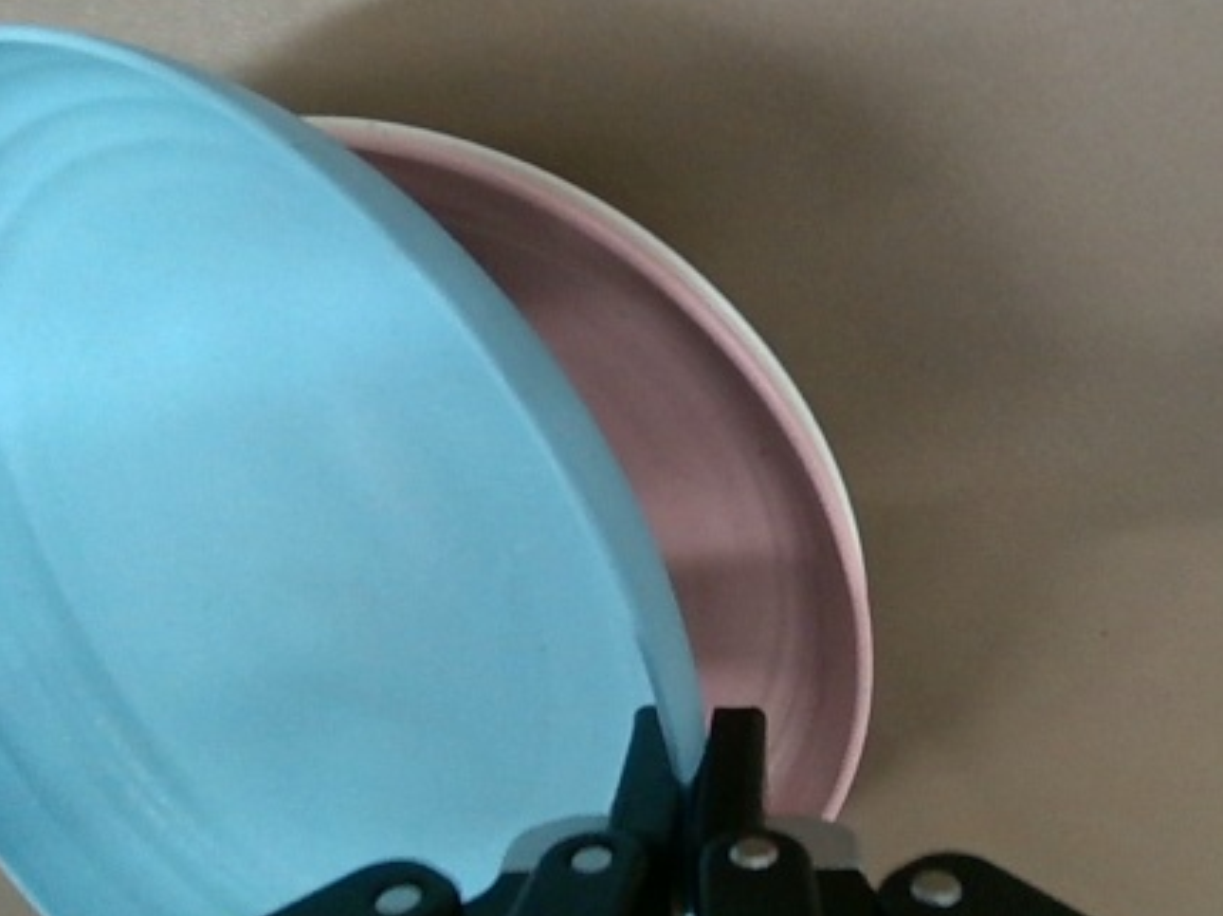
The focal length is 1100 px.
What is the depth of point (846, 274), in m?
0.216
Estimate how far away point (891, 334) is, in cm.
21.9
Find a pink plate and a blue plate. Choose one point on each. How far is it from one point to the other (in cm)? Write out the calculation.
Pink plate: pixel (763, 499), depth ≈ 22.0 cm
Blue plate: pixel (231, 530), depth ≈ 18.9 cm
Offset in the image plane ≈ 9.1 cm
Depth offset = 22.0 - 18.9 = 3.1 cm
Distance = sqrt(offset in the image plane^2 + depth offset^2) = sqrt(9.1^2 + 3.1^2) = 9.6 cm
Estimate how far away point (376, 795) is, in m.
0.202
